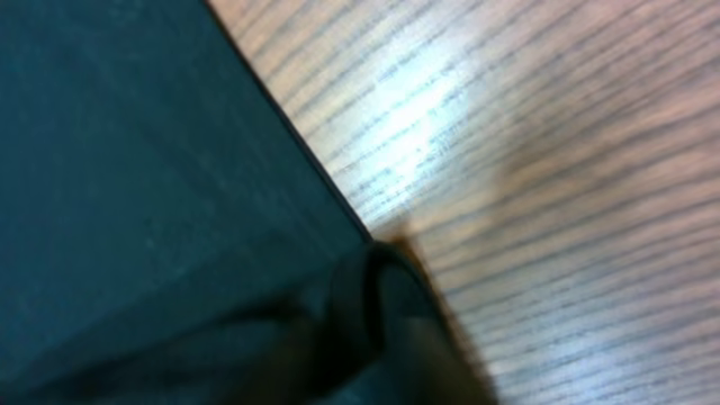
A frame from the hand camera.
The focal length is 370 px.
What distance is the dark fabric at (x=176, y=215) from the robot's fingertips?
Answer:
4.9 in
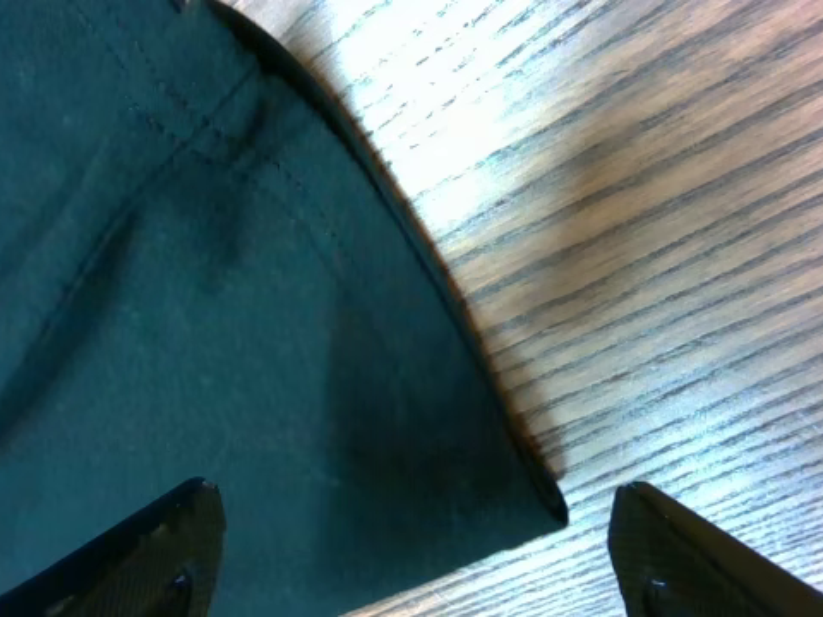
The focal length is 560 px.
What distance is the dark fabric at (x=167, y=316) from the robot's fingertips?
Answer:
3.5 in
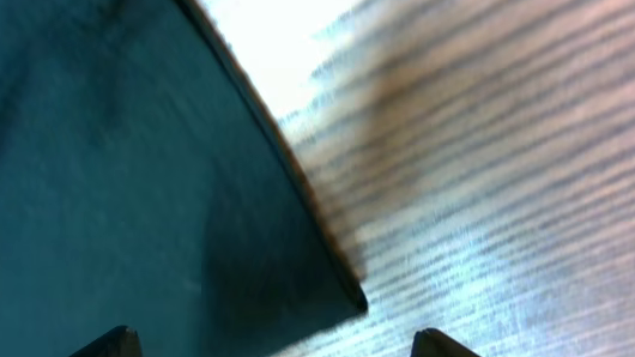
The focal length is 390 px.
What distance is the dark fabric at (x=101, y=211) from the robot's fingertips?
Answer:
3.4 in
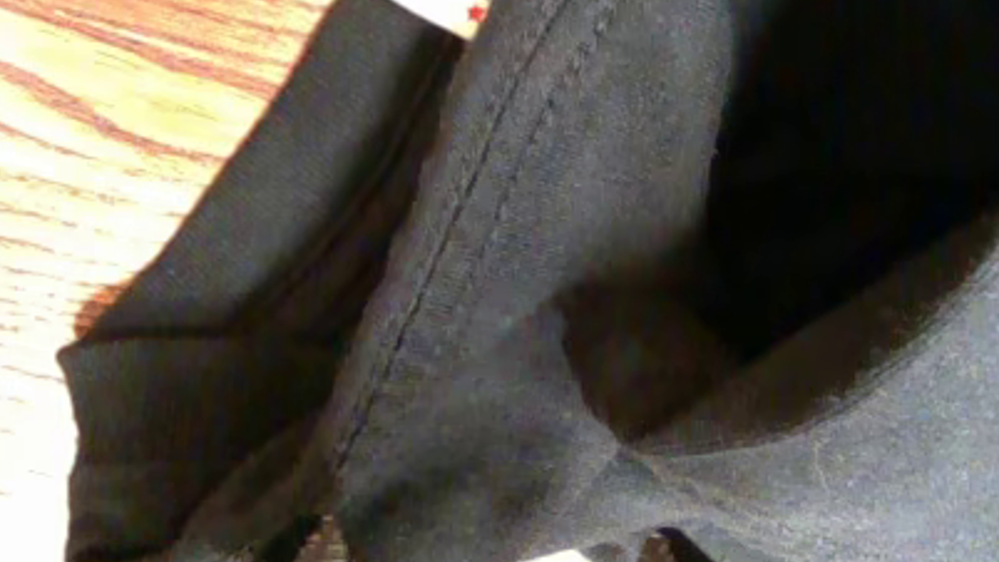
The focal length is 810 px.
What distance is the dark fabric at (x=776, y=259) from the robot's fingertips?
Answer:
2.8 in
